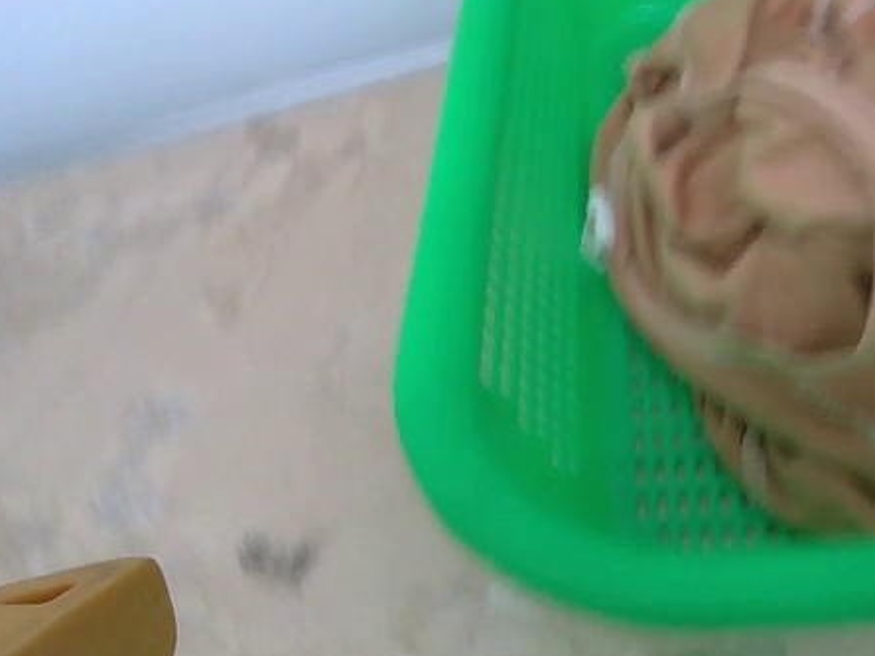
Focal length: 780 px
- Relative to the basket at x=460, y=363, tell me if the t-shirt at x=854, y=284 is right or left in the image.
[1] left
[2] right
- [2]
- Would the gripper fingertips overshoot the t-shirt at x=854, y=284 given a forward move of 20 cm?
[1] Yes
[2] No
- [1]
